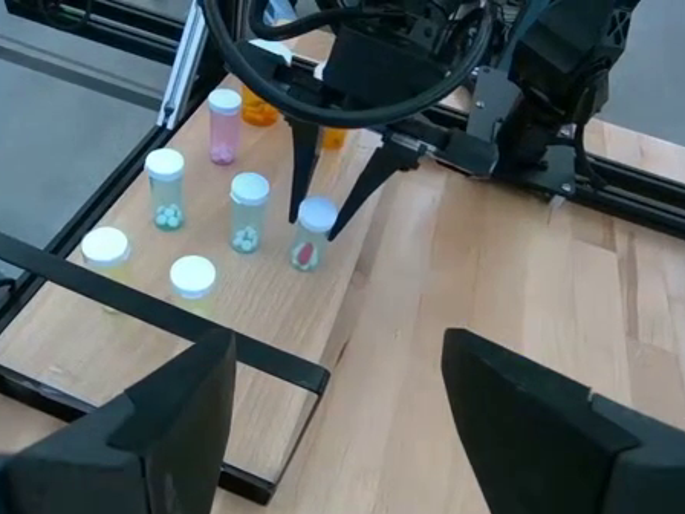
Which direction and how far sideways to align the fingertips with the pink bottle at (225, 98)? Left by 6.6 centimeters
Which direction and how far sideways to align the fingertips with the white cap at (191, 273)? Left by 7.1 centimeters
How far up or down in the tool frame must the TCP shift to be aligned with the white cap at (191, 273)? Down by 4.6 centimeters
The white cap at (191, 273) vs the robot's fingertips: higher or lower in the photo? Higher
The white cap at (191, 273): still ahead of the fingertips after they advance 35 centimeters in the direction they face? No
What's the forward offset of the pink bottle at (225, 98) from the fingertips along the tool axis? 32.7 centimeters
